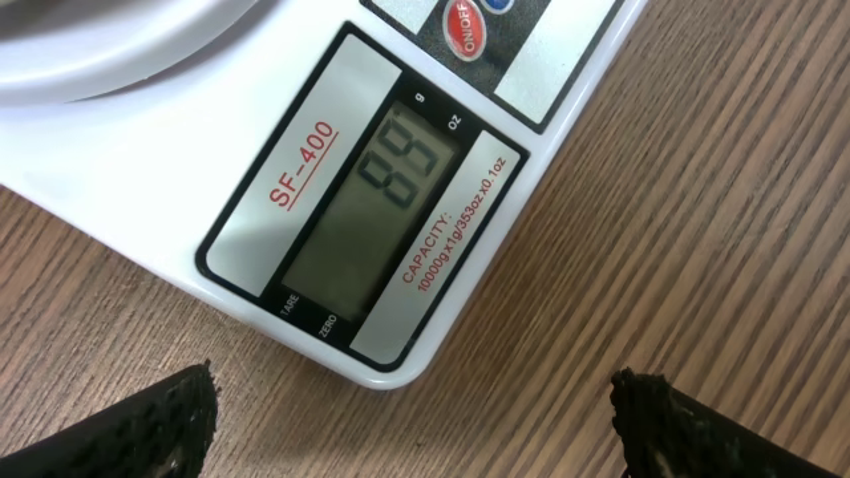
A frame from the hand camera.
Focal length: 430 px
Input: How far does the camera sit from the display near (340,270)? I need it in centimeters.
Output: Approximately 10.4 cm.
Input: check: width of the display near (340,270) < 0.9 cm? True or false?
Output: false
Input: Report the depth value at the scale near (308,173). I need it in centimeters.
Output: The depth is 10.1 cm.
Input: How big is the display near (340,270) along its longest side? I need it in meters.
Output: I'd put the display near (340,270) at 0.051 m.
